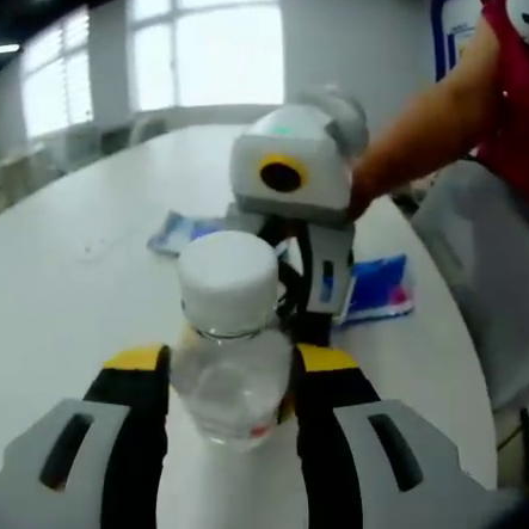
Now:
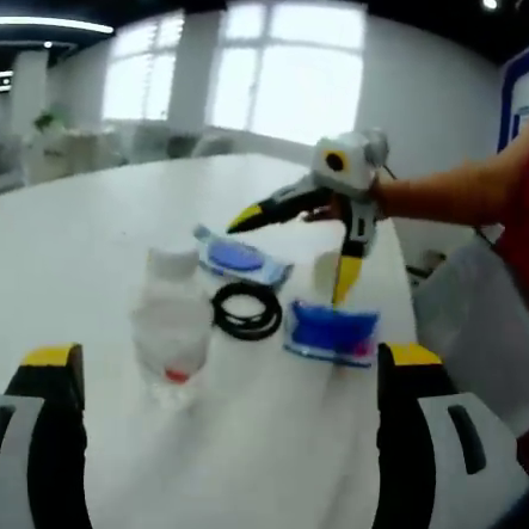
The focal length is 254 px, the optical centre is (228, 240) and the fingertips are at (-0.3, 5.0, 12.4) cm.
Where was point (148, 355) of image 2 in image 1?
[217, 423]
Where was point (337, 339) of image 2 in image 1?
[371, 295]
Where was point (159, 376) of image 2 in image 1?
[236, 437]
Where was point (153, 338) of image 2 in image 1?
[220, 407]
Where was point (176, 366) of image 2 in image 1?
[258, 423]
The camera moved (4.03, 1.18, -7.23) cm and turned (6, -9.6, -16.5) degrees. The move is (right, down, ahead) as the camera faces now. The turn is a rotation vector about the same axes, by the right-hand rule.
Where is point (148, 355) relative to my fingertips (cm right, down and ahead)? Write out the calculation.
In image 1: (217, 423)
Lens distortion: too large to triangulate
Depth ~ 16.2 cm
Right of the camera ~ -5.7 cm
Down from the camera ~ 8.2 cm
From the fingertips = (right, down, depth) - fingertips = (-5.7, 8.2, 16.2) - (-0.3, 5.0, 12.4) = (-5.4, 3.2, 3.8) cm
Between the fingers? no
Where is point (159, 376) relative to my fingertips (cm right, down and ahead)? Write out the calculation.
In image 1: (236, 437)
Lens distortion: too large to triangulate
Depth ~ 17.1 cm
Right of the camera ~ -5.4 cm
Down from the camera ~ 10.5 cm
From the fingertips = (right, down, depth) - fingertips = (-5.4, 10.5, 17.1) - (-0.3, 5.0, 12.4) = (-5.1, 5.5, 4.7) cm
Between the fingers? no
